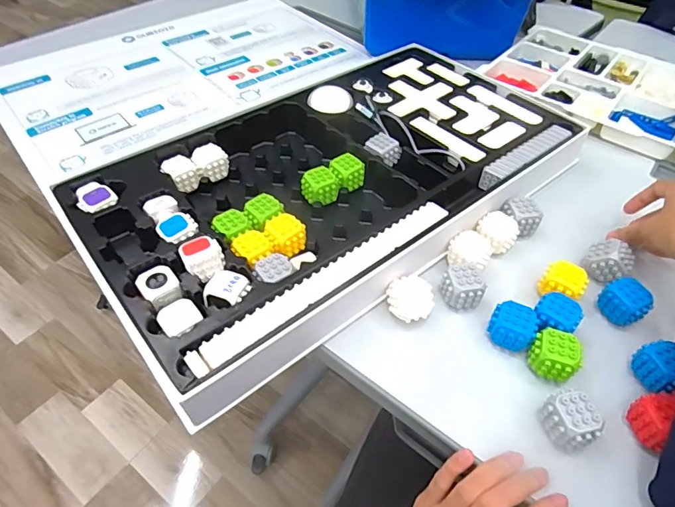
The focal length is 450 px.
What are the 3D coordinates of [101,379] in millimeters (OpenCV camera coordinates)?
(-539, 288, 1030)

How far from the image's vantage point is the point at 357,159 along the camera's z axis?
51.4 cm

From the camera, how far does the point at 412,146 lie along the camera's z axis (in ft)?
1.734

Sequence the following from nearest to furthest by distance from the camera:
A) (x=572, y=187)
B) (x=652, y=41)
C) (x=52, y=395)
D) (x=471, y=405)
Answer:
(x=471, y=405), (x=572, y=187), (x=652, y=41), (x=52, y=395)

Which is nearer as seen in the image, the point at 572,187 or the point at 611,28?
the point at 572,187

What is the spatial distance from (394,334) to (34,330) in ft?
3.479

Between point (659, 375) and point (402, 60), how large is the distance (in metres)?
0.513

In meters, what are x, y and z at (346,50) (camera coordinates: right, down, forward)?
(0.015, -0.351, 0.780)

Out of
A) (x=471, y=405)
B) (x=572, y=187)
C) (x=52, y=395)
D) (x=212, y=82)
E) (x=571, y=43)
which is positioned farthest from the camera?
(x=52, y=395)

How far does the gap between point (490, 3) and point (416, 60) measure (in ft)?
0.912

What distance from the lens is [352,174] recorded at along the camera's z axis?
505 millimetres

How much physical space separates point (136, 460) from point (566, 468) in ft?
2.781

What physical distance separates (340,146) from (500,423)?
0.337 meters

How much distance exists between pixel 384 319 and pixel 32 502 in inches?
34.43

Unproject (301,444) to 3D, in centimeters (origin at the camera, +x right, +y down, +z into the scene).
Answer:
(-7.5, 39.8, 94.2)

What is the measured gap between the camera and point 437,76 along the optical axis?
630mm

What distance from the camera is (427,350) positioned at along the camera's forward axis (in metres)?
0.417

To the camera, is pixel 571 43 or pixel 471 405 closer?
pixel 471 405

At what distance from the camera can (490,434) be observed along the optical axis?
38.6cm

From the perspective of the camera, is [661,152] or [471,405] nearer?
[471,405]

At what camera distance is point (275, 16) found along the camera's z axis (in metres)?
0.860

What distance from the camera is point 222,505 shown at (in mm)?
862

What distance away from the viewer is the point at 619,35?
921 millimetres
